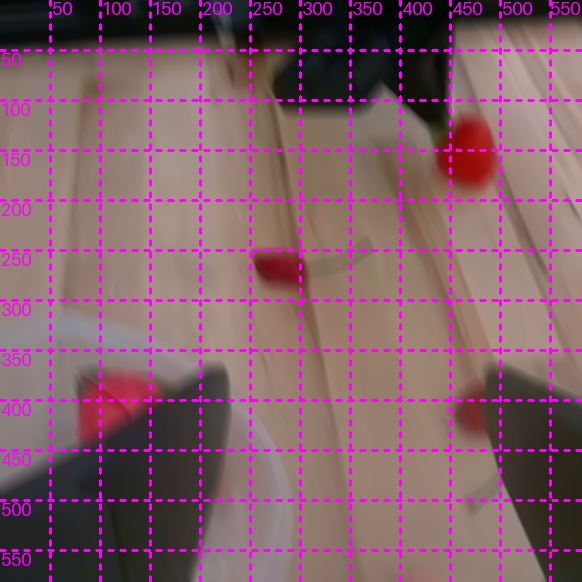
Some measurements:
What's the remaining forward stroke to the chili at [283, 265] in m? 0.187 m
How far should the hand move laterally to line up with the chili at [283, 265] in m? left 0.029 m
